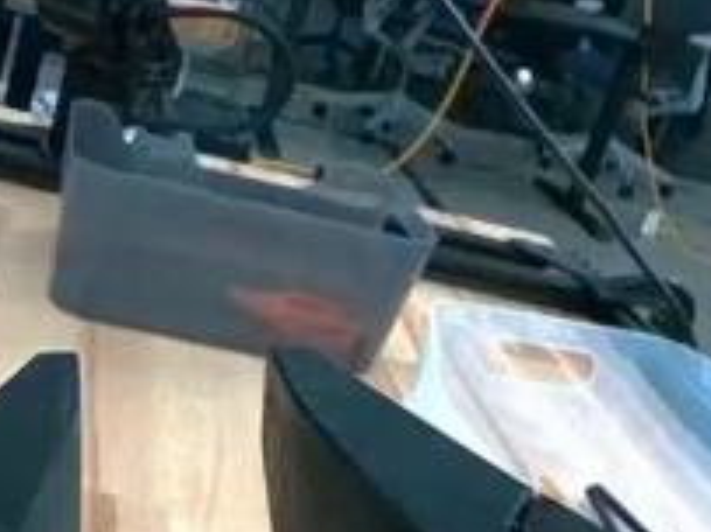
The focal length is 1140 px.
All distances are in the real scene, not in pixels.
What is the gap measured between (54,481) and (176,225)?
484 millimetres

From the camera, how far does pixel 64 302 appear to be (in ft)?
1.86

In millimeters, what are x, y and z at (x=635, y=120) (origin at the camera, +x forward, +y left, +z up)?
(4427, -968, 527)

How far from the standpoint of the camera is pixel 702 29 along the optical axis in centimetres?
421.5

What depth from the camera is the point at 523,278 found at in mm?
855

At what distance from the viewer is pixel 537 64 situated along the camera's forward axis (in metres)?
4.28

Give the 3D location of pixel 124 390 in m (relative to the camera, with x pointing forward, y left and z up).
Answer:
(0.521, 0.107, -0.058)

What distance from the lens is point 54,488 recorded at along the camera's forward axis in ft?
0.26

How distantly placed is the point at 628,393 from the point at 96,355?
1.113ft

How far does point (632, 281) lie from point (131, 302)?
430 millimetres

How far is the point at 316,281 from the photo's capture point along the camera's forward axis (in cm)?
59.0

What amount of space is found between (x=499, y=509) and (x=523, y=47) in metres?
4.28

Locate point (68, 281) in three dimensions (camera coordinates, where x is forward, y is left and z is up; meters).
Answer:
(0.559, 0.144, -0.008)

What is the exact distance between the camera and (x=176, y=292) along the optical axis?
1.889 feet

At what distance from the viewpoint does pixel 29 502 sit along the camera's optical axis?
0.07 meters

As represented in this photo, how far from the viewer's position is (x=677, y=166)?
4.74 m
